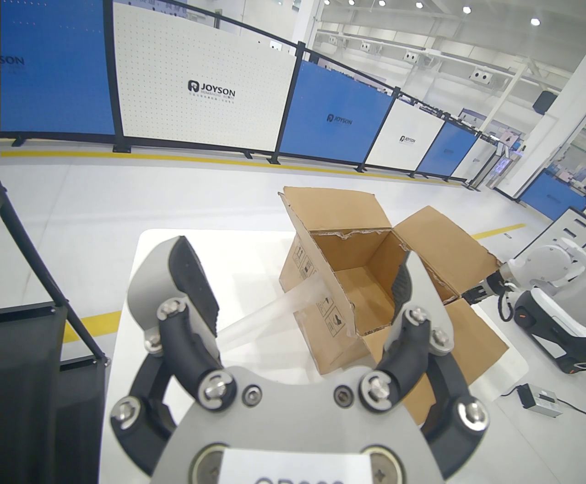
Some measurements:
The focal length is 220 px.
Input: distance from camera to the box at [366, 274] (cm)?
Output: 65.8
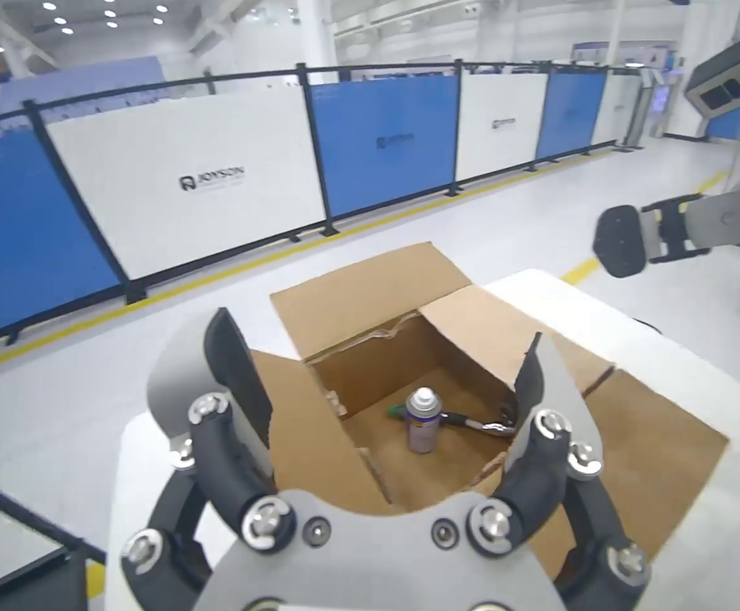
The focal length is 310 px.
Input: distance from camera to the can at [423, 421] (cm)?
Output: 38.4
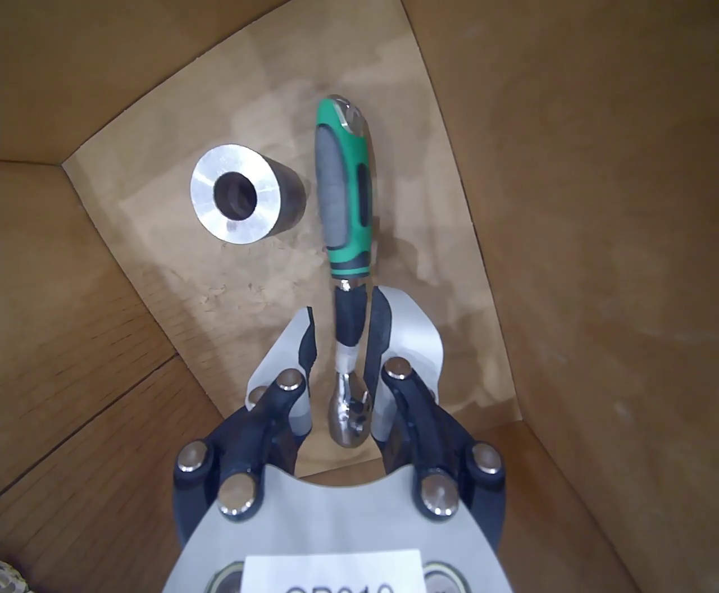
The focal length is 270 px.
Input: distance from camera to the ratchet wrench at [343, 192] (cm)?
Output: 11.7
